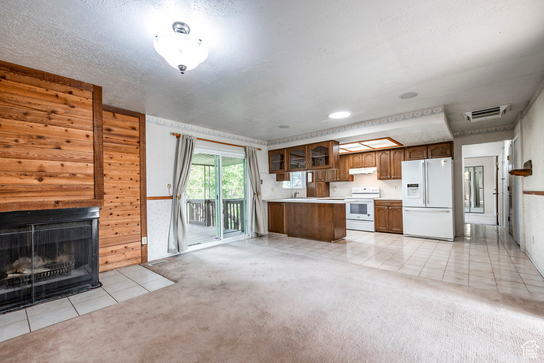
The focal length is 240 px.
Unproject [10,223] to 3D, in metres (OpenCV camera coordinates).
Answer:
(-2.52, 0.40, 2.31)

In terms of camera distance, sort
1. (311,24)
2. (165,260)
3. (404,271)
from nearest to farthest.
(311,24)
(404,271)
(165,260)

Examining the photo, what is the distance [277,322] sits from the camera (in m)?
2.07

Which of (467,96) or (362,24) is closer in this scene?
(362,24)

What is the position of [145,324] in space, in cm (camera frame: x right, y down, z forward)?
(-110, 124, 208)

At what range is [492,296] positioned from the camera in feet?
8.05

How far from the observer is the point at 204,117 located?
4.12 m

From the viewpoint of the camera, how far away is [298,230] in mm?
5598

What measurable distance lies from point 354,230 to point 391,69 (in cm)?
465

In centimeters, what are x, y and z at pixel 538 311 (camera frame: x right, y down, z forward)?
(240, 117, 216)

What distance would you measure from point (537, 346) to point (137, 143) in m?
4.92

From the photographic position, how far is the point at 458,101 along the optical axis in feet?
11.5

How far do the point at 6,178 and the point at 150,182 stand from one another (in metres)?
1.75

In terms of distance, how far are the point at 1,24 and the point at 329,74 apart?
2757mm

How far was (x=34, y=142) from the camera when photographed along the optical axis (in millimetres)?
2479

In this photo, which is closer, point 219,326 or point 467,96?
point 219,326

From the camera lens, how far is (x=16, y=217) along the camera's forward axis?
233 centimetres

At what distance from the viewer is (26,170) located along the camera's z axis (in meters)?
2.43

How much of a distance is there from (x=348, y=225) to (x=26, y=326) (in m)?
6.07

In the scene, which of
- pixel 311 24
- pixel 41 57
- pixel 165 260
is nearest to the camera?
pixel 311 24

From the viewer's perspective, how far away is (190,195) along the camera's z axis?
4.66 m

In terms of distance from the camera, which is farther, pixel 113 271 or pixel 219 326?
pixel 113 271

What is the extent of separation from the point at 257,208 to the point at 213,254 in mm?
1738
